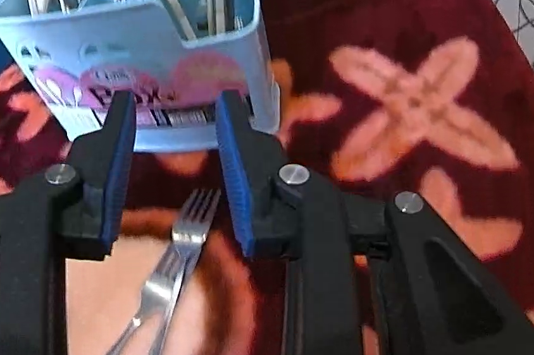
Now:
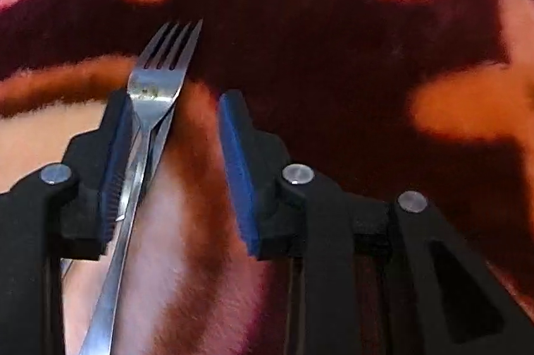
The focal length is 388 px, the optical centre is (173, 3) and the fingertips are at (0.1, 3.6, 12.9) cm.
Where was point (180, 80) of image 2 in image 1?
[206, 230]
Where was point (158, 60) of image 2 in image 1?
[192, 214]
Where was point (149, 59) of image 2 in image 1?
[186, 213]
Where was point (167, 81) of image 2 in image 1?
[197, 229]
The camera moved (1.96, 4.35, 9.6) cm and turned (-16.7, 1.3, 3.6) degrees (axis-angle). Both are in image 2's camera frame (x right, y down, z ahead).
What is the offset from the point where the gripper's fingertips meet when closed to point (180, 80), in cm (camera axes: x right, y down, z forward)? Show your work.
Same point in image 1: (206, 230)
Lens distortion: too large to triangulate
Depth ≈ 15.0 cm
Right of the camera = (x − centre x) × depth ÷ focal length = (180 − 173) × 15.0 ÷ 388 = 0.3 cm
Down from the camera = (y − centre y) × depth ÷ focal length = (80 − 3) × 15.0 ÷ 388 = 3.0 cm
From the fingertips = (right, down, depth) − fingertips = (0.3, 3.0, 15.0) − (0.1, 3.6, 12.9) = (0.2, -0.6, 2.1) cm
Between the fingers? no
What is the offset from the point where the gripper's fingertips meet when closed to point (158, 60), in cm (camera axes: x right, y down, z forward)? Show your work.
Same point in image 1: (192, 214)
Lens distortion: too large to triangulate
Depth ≈ 16.1 cm
Right of the camera = (x − centre x) × depth ÷ focal length = (158 − 173) × 16.1 ÷ 388 = -0.6 cm
Down from the camera = (y − centre y) × depth ÷ focal length = (60 − 3) × 16.1 ÷ 388 = 2.4 cm
From the fingertips = (right, down, depth) − fingertips = (-0.6, 2.4, 16.1) − (0.1, 3.6, 12.9) = (-0.7, -1.2, 3.2) cm
Between the fingers? no
